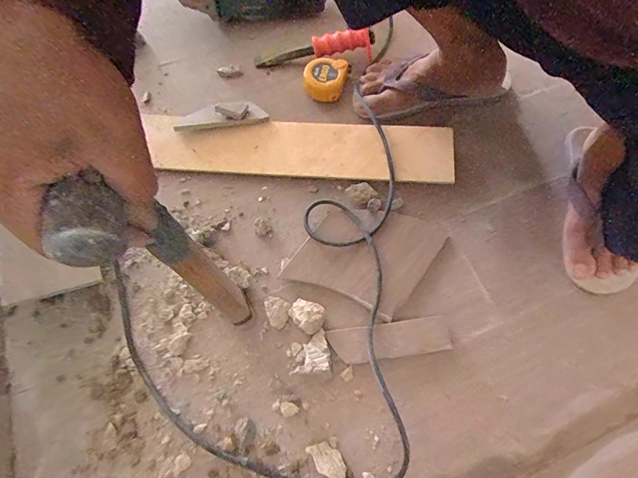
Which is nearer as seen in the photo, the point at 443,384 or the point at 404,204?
the point at 443,384

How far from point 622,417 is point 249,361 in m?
0.430

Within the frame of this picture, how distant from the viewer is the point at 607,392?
39.7cm

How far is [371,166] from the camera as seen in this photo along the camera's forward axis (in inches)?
20.36

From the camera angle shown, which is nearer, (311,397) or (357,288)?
(311,397)

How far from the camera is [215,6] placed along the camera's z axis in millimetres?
647

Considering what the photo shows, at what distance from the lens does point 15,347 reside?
449 mm

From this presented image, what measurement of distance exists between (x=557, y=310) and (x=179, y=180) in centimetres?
53.3

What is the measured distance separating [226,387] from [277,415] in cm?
6.7

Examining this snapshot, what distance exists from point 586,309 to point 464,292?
15.8 cm

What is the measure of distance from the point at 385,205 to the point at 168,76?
0.427m

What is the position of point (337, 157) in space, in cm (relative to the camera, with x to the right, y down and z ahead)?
(2.9, -11.8, 53.0)

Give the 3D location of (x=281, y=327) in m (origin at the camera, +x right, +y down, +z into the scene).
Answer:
(-0.043, 0.106, 0.447)

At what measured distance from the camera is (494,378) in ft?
1.368

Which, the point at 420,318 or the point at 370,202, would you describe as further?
the point at 370,202

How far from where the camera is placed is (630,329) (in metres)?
0.427

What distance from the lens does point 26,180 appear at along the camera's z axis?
20.61 inches

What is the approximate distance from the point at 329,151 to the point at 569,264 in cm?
35.5

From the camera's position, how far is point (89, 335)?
45.7 centimetres

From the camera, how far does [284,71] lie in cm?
60.4

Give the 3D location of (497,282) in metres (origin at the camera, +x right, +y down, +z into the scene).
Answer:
(0.235, 0.057, 0.463)
